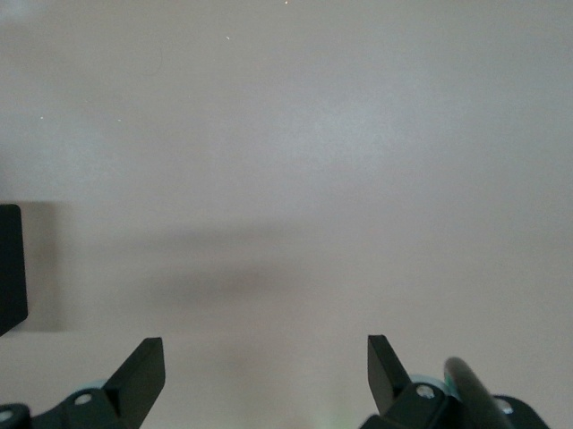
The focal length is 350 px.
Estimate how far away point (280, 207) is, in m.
0.628
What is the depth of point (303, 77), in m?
0.597
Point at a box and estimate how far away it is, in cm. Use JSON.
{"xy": [9, 267], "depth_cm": 59.9}
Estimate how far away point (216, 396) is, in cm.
67.9
